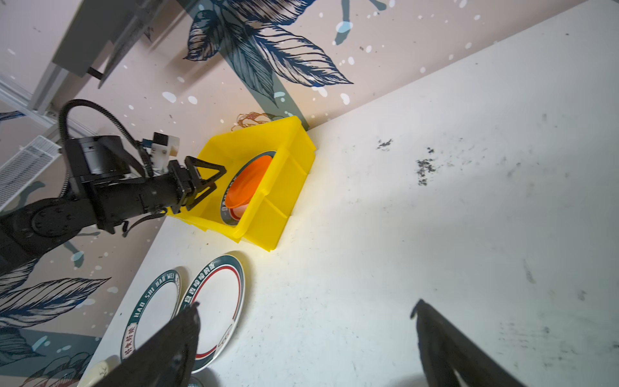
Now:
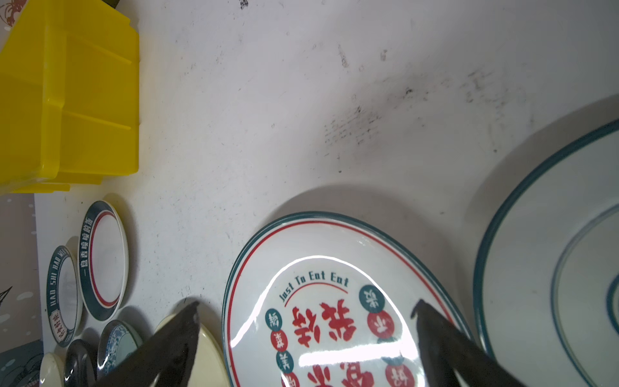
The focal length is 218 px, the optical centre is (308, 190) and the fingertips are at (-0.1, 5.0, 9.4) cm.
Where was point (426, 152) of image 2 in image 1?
out of view
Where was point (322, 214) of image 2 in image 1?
out of view
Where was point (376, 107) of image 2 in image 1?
[571, 340]
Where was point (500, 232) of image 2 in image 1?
out of view
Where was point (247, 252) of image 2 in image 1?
out of view
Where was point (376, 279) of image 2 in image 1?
out of view
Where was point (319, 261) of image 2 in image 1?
out of view
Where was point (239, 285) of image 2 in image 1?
out of view
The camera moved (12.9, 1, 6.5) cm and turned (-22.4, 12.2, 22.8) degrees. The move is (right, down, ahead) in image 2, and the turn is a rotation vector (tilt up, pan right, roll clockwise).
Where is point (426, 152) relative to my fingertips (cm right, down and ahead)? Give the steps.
Same point in image 1: out of view, so can't triangulate
Estimated depth ≈ 14.9 cm
Right of the camera ≈ 8.1 cm
Down from the camera ≈ -2.4 cm
From the fingertips = (right, down, depth) - fingertips = (8.1, -2.4, 14.9) - (-0.1, 5.0, 9.4) = (8.2, -7.4, 5.5) cm
Between the fingers? no
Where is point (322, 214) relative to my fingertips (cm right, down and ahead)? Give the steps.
Same point in image 1: out of view, so can't triangulate
Estimated depth ≈ 15.9 cm
Right of the camera = (x - centre x) * depth / focal length = (322 - 308) * 15.9 / 218 = 1.0 cm
Down from the camera = (y - centre y) * depth / focal length = (214 - 190) * 15.9 / 218 = 1.8 cm
From the fingertips = (right, down, depth) - fingertips = (1.0, 1.8, 15.9) - (-0.1, 5.0, 9.4) = (1.1, -3.2, 6.5) cm
Between the fingers? no
